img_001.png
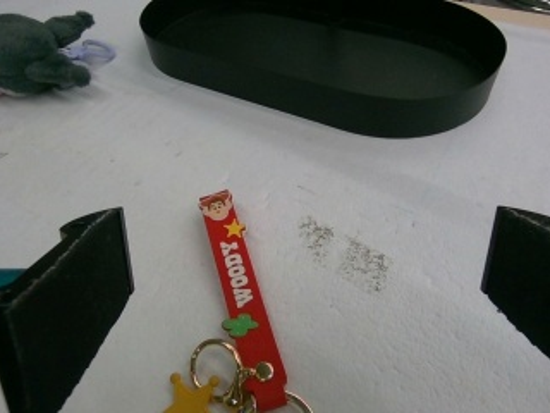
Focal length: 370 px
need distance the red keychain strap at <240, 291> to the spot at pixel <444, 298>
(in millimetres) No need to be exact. 92
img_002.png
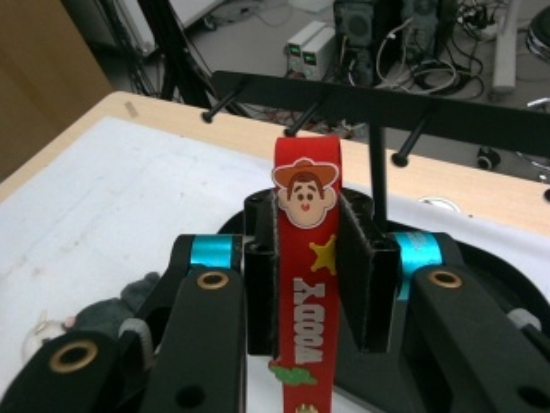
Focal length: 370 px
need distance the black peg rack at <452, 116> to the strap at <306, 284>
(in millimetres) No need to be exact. 145
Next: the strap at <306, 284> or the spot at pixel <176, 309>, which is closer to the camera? spot at pixel <176, 309>
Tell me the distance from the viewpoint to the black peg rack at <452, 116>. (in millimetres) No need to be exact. 197
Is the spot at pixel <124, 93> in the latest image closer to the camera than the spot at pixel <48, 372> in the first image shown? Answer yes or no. No.
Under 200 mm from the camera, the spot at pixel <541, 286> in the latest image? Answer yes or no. No.
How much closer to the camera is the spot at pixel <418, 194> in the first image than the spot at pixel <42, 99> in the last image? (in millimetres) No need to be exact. 1482
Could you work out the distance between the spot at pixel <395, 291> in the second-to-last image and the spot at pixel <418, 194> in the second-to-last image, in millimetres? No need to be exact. 64
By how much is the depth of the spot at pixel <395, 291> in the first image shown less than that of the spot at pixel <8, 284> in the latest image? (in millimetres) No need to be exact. 268
